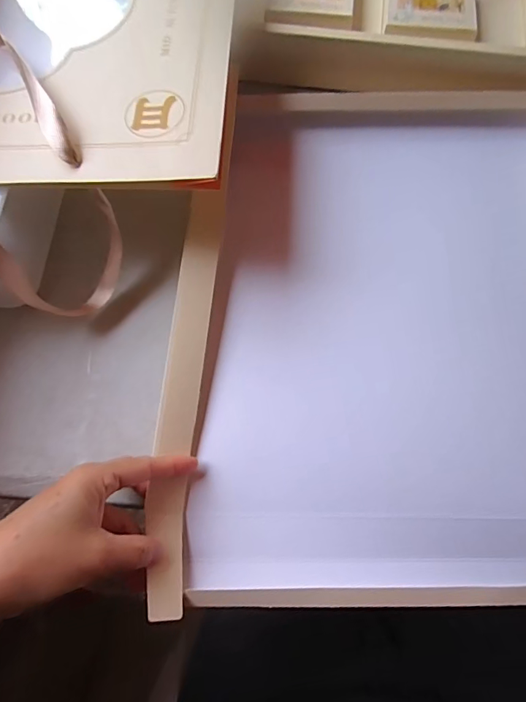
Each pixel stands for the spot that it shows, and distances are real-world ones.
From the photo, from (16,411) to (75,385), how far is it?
0.164 feet

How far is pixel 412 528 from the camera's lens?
14.73 inches

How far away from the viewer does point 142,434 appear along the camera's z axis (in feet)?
1.145

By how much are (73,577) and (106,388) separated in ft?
0.520

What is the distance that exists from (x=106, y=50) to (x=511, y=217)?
368mm

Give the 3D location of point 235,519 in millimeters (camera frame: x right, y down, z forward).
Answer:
(-21, 129, 339)

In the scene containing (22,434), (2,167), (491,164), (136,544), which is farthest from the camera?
(491,164)

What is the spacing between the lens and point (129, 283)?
1.259ft

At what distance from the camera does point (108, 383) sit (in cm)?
36.4

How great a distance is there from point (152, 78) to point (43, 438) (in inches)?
11.35

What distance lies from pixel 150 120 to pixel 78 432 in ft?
0.794

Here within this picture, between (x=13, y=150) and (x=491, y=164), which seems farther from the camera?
(x=491, y=164)

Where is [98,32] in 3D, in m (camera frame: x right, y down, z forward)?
(-0.134, -0.258, 0.349)

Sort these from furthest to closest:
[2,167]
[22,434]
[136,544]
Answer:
[22,434], [2,167], [136,544]

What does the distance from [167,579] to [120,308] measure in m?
0.216

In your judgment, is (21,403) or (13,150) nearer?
(13,150)

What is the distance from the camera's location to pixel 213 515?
0.330 meters

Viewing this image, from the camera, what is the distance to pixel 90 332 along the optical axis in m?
0.376

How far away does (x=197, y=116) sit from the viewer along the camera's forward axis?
306 millimetres

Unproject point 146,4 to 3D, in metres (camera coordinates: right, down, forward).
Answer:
(-0.096, -0.285, 0.354)

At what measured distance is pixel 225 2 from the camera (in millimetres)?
339

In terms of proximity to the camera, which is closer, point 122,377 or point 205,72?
point 205,72

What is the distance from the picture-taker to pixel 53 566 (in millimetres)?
229
